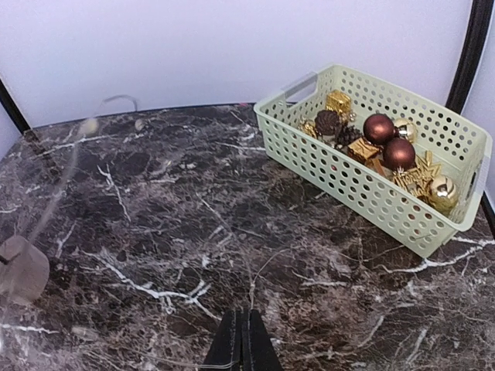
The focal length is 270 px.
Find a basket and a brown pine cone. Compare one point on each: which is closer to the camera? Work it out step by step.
Basket: pixel (348, 178), depth ≈ 28.0 cm
Brown pine cone: pixel (327, 121), depth ≈ 38.3 cm
Compare the depths: 28.0 < 38.3
Answer: basket
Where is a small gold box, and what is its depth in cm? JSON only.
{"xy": [339, 101], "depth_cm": 41.6}
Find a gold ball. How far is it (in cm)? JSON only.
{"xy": [441, 189], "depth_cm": 26.6}
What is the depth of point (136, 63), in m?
0.49
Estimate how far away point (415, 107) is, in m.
0.34
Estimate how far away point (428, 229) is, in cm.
22.3
